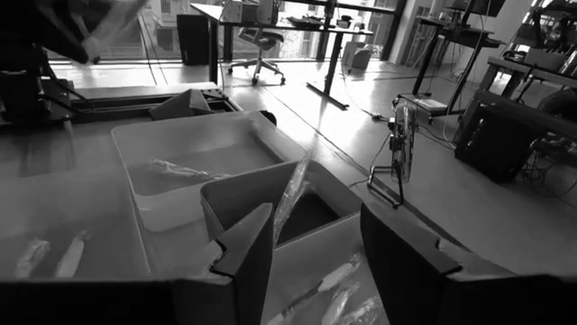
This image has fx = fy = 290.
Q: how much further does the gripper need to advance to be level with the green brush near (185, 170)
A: 33.5 centimetres along the approach axis.
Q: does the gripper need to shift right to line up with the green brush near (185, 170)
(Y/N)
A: N.
